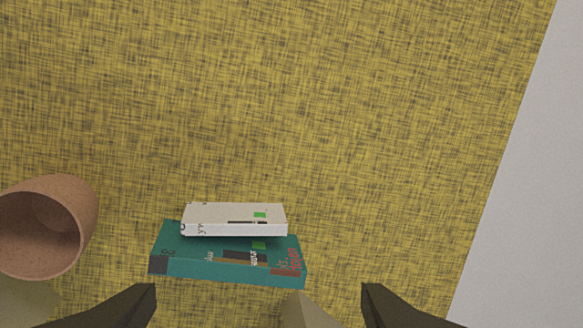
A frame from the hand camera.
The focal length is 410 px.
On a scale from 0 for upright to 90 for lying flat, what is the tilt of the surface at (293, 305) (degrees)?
0
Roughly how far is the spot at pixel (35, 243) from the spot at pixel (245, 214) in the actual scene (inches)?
6
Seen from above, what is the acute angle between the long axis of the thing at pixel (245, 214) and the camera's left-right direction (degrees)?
4
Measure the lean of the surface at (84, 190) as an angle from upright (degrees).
10
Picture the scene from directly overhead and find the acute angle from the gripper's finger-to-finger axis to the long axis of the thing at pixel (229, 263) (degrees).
11
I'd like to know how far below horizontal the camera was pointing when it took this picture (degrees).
72
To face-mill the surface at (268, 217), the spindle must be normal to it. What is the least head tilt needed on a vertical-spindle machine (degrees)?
90
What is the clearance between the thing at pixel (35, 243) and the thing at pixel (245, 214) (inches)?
2
